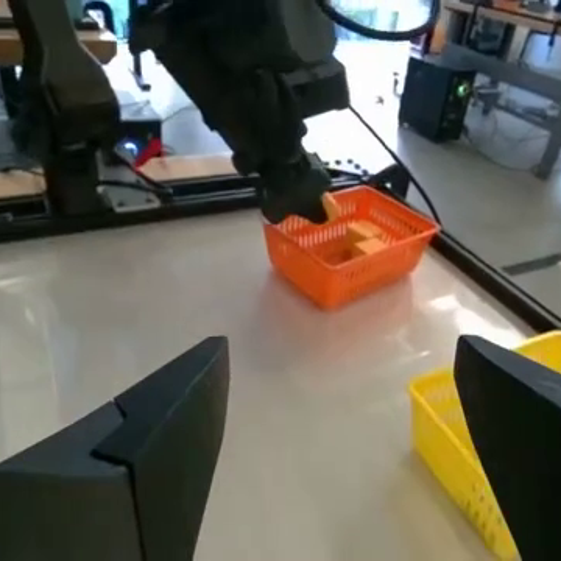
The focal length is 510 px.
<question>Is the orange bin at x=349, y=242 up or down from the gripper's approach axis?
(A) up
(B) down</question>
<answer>B</answer>
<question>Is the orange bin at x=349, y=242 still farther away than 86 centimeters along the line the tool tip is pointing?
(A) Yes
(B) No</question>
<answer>B</answer>
